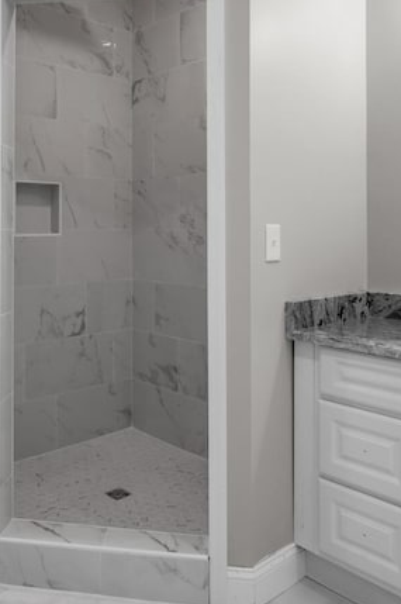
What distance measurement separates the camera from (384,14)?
2.43 m

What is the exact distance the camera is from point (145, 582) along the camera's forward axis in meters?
2.30

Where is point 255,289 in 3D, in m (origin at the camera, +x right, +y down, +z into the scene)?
(0.17, -0.06, 2.16)

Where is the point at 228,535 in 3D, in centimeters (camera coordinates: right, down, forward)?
(7, 71, 227)

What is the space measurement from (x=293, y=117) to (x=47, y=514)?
5.74ft

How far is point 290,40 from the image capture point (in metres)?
2.15

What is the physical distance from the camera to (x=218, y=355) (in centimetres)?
219

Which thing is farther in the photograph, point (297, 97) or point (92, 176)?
point (92, 176)

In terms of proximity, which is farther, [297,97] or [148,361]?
[148,361]

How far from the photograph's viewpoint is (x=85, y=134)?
10.8 ft

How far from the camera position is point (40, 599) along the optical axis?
7.44 ft

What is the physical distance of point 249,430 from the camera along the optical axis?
88.3 inches

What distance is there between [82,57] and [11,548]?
229cm

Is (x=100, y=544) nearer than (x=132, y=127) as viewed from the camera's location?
Yes

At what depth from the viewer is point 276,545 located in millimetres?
2389

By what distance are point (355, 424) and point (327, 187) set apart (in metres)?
0.81

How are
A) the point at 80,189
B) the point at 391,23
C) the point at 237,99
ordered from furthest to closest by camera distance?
the point at 80,189 → the point at 391,23 → the point at 237,99

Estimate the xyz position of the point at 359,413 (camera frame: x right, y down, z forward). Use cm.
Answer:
(48, 32, 222)

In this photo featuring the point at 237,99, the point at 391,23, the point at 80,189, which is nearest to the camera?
the point at 237,99

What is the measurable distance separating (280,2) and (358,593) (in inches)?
76.3

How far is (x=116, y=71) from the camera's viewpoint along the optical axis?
3.40 m

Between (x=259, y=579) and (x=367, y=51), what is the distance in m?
1.91

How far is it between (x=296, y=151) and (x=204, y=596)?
147 centimetres
